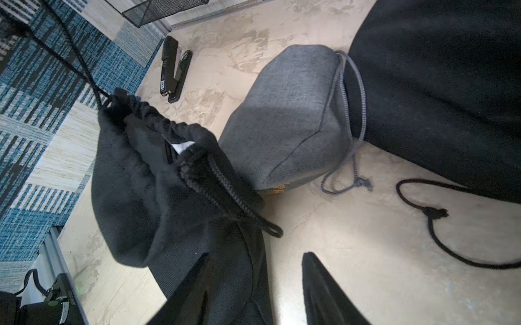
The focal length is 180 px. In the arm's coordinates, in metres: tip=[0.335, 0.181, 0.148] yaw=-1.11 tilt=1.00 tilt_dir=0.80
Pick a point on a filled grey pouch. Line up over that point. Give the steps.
Filled grey pouch: at (290, 113)
Spot straight below the gripper: (316, 261)
Gap right in the picture ≈ 0.004 m
Gap up in the picture ≈ 0.143 m
Picture right, in the arm's axes = (cos(yaw), sin(yaw)) = (cos(-1.11), sin(-1.11)) = (0.445, -0.896)
Picture up, in the arm's axes = (-sin(yaw), cos(yaw)) = (0.896, 0.445)
Move = gap right · picture right + gap up · picture up = 0.004 · (0.445, -0.896) + 0.143 · (0.896, 0.445) = (0.130, 0.060) m
New position = tip + move = (0.335, 0.181) + (0.130, 0.060) = (0.465, 0.241) m
Distance to move = √(0.130² + 0.060²) = 0.143 m
Lined up to begin with (within 0.02 m)? 0.143 ≥ 0.02, so no
